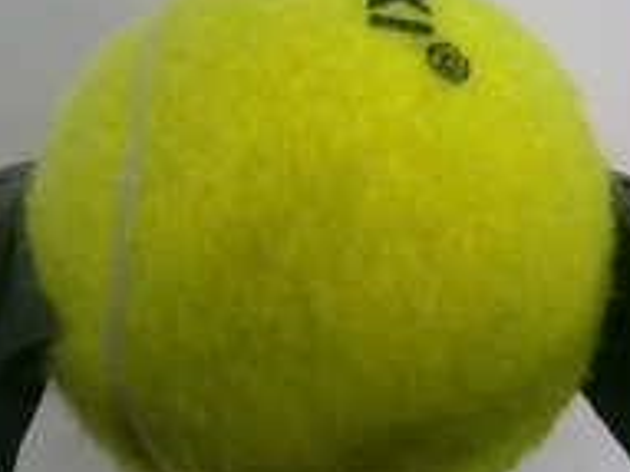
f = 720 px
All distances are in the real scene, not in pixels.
[request] Find the distance between pixel (249, 288) and pixel (31, 331).
[reply] 3 cm.
[request] Find the real distance, not the image one, between the tennis ball at (321, 245) and pixel (64, 437).
[reply] 13 cm.
[request] farther from camera: pixel (64, 437) or the tennis ball at (321, 245)?
[reply] Pixel (64, 437).
[request] Estimate the distance from the camera to pixel (249, 288).
[reply] 6 cm.
[request] Tell me the distance from the viewpoint to pixel (31, 331).
[reply] 7 cm.
[request] Pixel (295, 37) — depth?
[reply] 6 cm.
